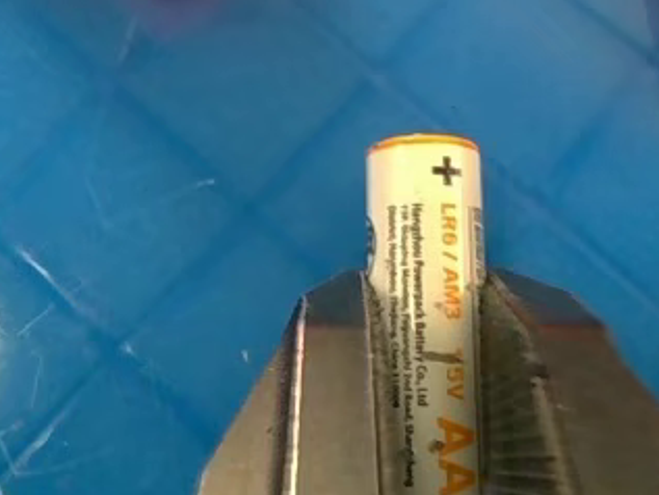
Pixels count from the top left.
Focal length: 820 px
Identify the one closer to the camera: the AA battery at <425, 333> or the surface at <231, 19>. The AA battery at <425, 333>.
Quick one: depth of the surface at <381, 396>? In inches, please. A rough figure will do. 3 inches.
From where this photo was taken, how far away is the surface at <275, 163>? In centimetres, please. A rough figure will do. 12 centimetres.
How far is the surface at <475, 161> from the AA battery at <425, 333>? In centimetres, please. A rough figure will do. 2 centimetres.
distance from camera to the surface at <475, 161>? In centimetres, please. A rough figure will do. 10 centimetres.
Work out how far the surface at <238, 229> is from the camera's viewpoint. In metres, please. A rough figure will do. 0.12 metres.
